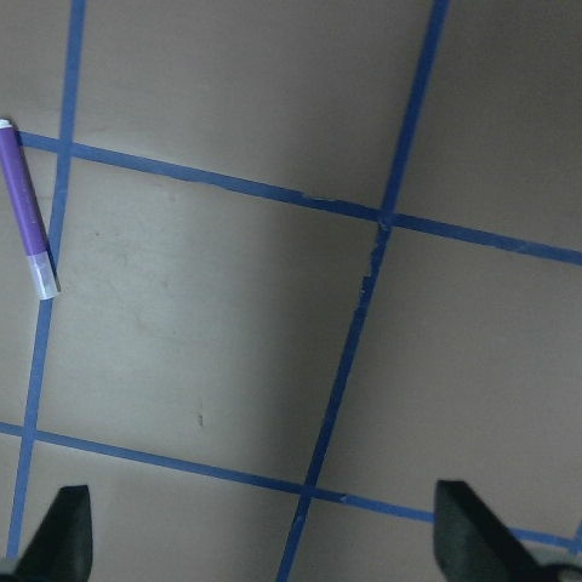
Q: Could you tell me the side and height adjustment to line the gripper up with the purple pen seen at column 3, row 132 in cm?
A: 16.6 left; 14.4 up
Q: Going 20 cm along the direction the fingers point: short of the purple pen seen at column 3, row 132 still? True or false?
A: true
